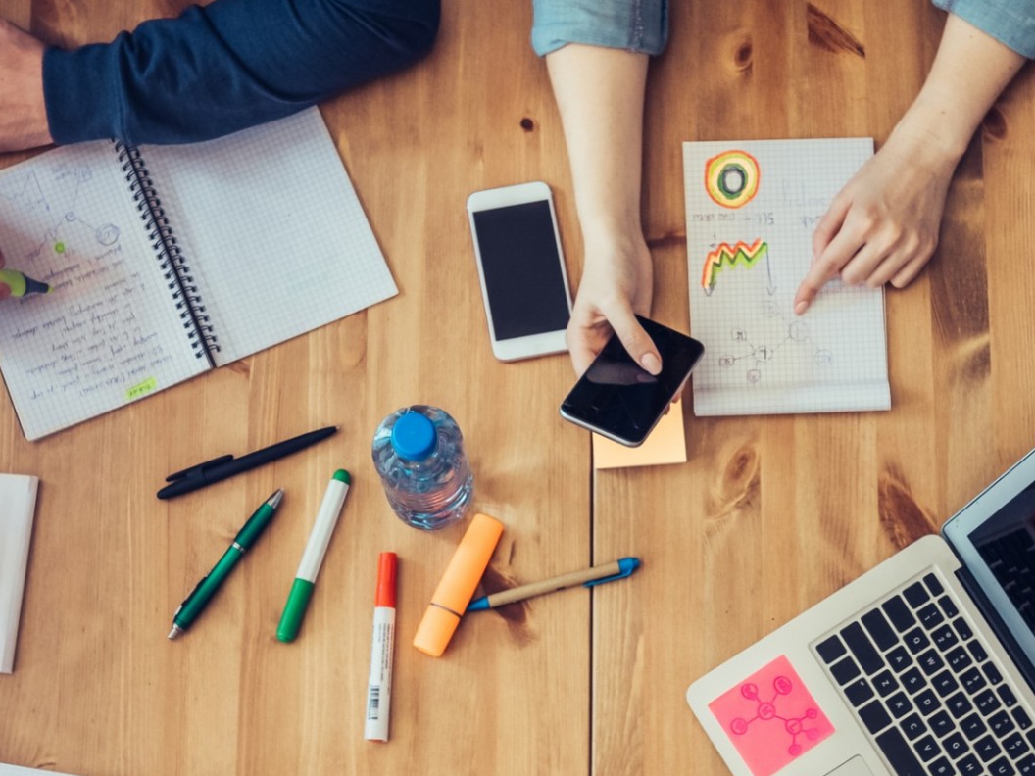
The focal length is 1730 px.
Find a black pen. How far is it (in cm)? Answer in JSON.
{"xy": [238, 463], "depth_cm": 126.9}
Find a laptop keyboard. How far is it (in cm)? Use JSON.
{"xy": [976, 764], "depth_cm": 121.8}
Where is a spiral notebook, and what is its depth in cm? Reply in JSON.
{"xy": [171, 262], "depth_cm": 130.9}
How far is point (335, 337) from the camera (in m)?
1.295
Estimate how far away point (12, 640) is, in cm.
126.0
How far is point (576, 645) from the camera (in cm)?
125.0
